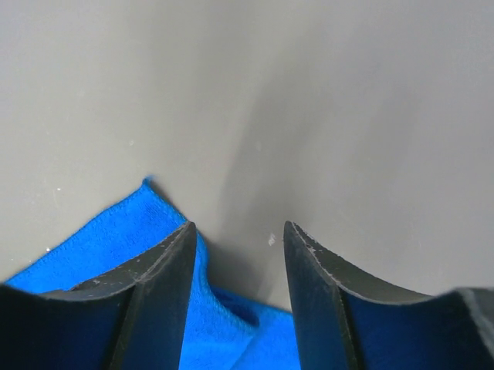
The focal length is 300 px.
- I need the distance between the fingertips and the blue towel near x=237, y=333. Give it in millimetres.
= 83
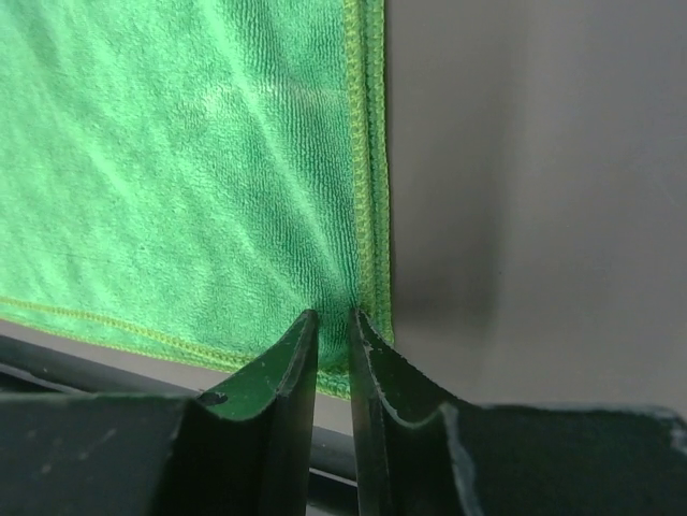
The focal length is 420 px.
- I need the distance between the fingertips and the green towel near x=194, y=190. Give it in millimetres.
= 73
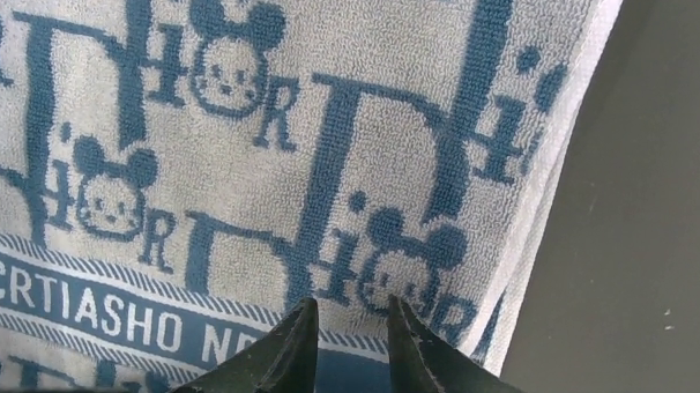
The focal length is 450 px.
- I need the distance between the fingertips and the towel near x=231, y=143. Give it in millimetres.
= 69
